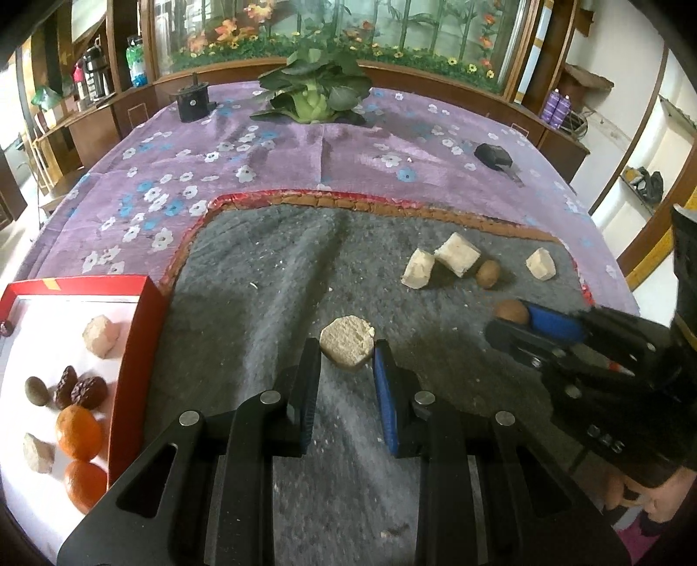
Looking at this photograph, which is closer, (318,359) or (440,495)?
(440,495)

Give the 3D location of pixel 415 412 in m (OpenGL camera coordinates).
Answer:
(0.022, -0.039, -0.074)

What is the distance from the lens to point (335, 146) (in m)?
0.289

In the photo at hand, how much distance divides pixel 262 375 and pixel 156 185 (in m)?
0.251

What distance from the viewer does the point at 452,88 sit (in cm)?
93.7

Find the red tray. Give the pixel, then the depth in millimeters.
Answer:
(130,348), 103 millimeters

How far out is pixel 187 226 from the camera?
198 millimetres

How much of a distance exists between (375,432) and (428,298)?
9.6 centimetres

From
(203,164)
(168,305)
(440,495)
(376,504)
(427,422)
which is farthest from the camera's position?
(203,164)

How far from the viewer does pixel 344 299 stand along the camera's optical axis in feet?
0.560

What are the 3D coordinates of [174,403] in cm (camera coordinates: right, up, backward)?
(-9.5, -6.6, -11.6)

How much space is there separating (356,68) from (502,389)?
39.6 centimetres

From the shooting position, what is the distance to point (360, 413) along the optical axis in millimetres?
130

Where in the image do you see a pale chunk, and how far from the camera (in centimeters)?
(347, 346), 11.2 centimeters

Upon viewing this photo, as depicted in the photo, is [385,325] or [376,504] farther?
[385,325]

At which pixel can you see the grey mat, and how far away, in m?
[262,279], 0.171 m

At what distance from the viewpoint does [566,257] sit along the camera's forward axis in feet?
0.714

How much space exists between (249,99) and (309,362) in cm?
50.5

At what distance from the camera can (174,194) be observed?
0.222 m

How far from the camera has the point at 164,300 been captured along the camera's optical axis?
0.146m
